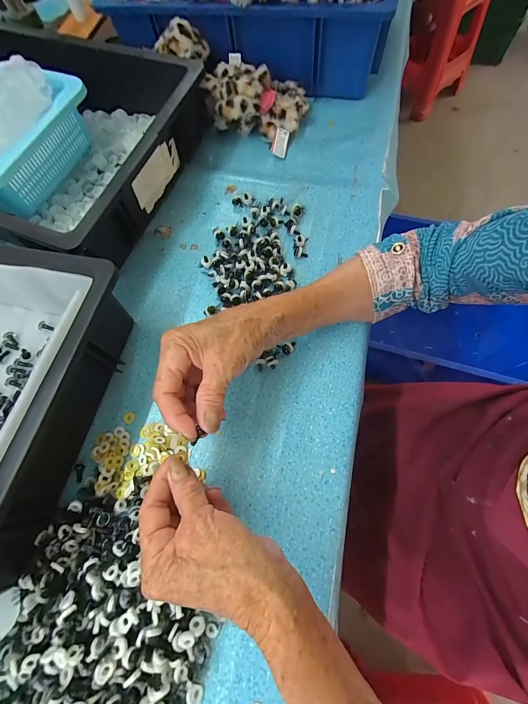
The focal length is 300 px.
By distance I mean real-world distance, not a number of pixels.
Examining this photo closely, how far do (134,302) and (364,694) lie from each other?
40.0 cm

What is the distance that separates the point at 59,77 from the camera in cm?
37.2

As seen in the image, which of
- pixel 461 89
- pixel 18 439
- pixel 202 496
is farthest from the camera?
pixel 461 89

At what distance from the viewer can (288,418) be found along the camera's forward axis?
0.31 meters

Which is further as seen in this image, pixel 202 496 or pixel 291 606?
pixel 202 496

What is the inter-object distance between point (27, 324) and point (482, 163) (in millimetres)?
2057

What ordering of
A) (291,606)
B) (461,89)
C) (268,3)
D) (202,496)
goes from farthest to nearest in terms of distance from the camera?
(461,89)
(268,3)
(202,496)
(291,606)

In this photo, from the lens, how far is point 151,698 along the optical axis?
8.92 inches

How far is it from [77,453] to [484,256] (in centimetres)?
41.8

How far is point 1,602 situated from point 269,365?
311 mm

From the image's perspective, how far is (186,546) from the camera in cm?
18.8

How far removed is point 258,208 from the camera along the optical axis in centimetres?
40.7

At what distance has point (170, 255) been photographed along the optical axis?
39.5 cm

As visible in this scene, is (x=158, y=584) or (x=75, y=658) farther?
(x=75, y=658)

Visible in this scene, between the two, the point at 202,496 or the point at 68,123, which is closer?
the point at 202,496

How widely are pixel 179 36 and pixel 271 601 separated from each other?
617mm

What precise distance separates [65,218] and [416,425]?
1.799 feet

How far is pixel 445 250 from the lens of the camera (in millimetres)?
276

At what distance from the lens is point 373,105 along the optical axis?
48.7 centimetres

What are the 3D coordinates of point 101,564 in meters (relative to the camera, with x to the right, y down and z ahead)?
(-0.141, 0.184, 0.257)

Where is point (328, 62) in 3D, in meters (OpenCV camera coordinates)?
(0.093, -0.418, 0.431)

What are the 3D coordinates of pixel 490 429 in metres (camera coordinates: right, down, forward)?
(0.287, 0.099, 0.378)

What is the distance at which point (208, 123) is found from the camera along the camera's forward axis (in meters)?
0.46
